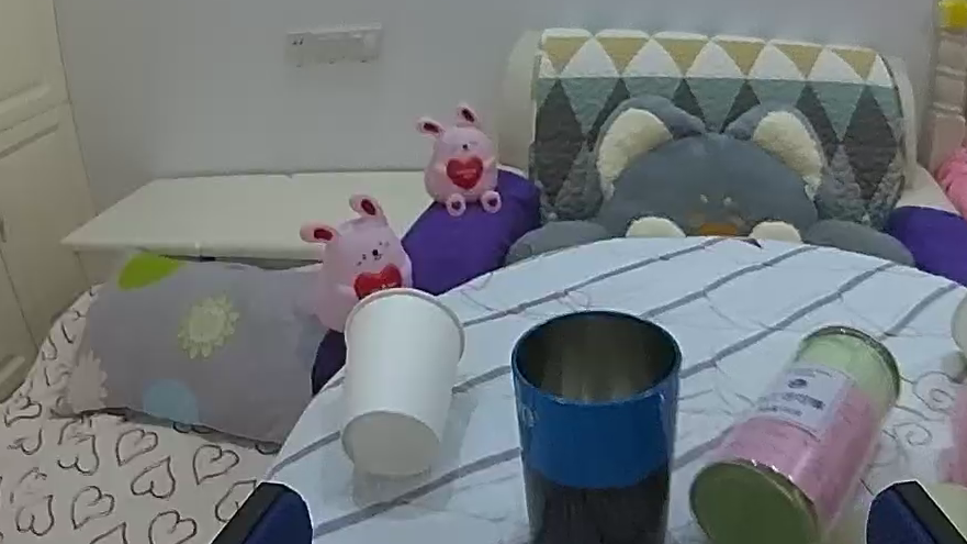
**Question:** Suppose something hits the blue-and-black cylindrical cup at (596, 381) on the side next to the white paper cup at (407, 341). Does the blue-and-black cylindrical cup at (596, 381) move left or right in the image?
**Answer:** right

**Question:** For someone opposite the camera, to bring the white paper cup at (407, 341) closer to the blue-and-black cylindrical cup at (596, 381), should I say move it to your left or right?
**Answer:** left

